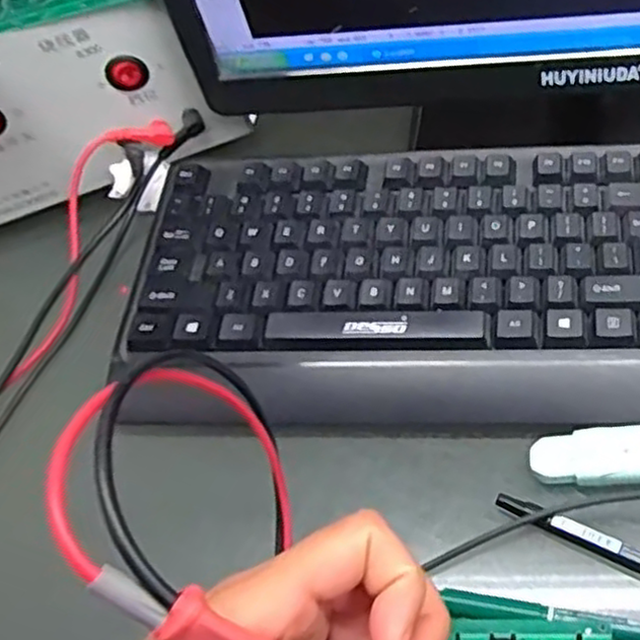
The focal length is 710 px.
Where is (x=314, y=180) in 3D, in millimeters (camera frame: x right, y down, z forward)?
(2, -80, 416)

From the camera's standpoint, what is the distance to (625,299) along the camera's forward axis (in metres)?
0.324

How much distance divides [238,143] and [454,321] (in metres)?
0.231

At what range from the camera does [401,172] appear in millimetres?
402

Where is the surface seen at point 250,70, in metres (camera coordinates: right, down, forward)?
(-0.034, -0.141, 0.419)

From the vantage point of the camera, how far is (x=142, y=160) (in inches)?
18.89

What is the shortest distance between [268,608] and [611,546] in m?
0.159

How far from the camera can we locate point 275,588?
21.2 cm

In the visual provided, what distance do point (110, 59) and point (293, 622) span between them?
349mm

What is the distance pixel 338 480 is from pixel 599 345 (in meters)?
0.145

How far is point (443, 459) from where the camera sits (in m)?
0.346

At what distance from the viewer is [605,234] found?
0.343 metres

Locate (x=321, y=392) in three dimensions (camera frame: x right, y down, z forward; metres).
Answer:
(0.005, 0.035, 0.364)

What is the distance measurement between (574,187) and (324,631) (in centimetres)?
25.1

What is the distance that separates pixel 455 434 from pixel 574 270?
0.102m

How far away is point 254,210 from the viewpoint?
16.50 inches

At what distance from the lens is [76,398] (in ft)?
1.447

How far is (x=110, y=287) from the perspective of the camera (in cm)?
47.6
